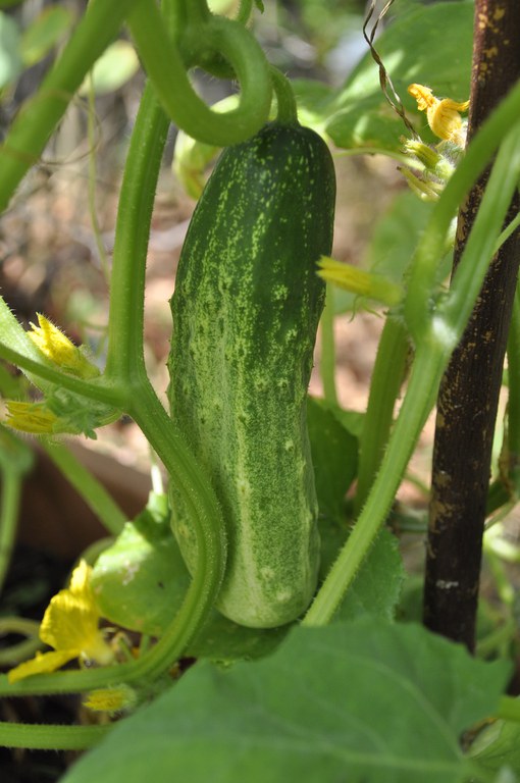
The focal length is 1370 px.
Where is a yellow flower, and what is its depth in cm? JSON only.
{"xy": [69, 629], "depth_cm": 47.2}
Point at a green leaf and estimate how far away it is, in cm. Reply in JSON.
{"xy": [310, 715], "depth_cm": 29.6}
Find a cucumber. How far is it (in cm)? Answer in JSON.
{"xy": [254, 363], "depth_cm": 39.2}
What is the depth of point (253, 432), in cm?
40.4
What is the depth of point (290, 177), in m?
0.376
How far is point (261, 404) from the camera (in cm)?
39.9
